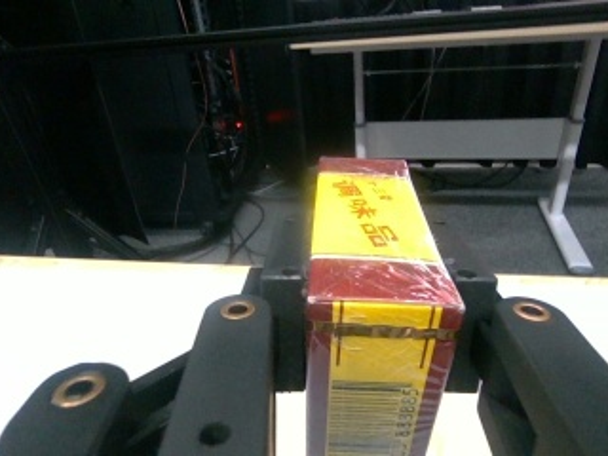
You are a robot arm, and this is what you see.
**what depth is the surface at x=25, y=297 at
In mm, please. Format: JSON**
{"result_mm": 408}

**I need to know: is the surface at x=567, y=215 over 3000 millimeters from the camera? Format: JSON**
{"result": false}

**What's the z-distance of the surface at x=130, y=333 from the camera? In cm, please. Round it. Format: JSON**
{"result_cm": 35}

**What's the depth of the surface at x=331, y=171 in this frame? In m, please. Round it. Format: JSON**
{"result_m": 0.12}

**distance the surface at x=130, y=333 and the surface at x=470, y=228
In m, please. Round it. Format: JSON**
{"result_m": 1.55}

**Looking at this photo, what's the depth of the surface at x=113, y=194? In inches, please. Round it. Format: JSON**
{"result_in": 55}

